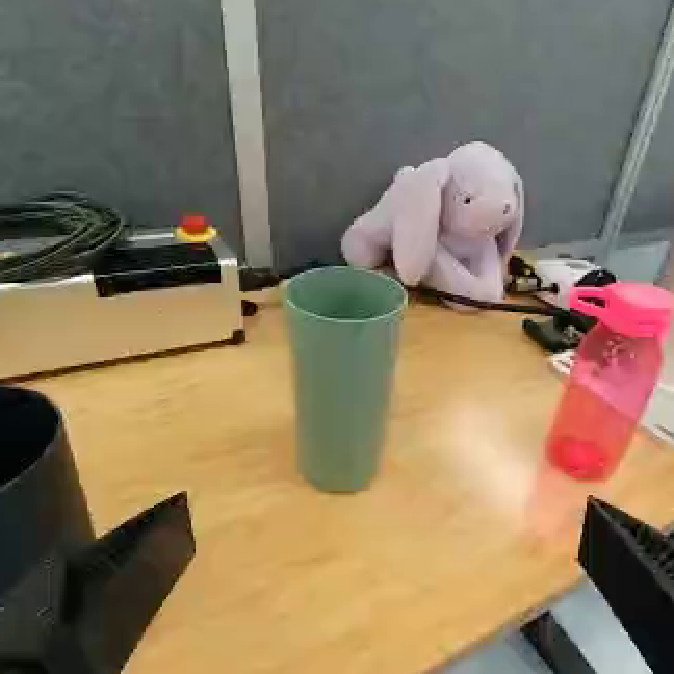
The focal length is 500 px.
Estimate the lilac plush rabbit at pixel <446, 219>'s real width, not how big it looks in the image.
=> 20.6 centimetres.
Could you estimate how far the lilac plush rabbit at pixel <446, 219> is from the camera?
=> 64.3 centimetres.
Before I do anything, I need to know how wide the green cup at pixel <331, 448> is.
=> 6.9 centimetres.
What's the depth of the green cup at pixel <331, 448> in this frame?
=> 37.9 centimetres.
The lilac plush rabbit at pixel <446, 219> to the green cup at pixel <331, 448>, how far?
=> 39.3 centimetres.
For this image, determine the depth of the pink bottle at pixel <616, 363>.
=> 38.8 centimetres.
